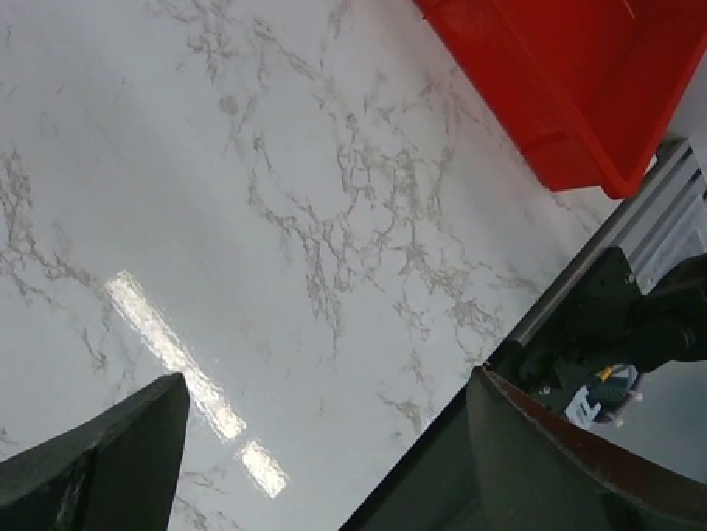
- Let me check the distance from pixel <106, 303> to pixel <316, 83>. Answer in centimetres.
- About 21.4 centimetres.
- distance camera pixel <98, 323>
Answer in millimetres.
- About 341 millimetres.
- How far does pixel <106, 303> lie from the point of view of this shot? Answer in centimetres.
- About 34.5 centimetres.
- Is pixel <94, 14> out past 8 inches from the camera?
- Yes.
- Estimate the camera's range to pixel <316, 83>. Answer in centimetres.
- About 44.3 centimetres.
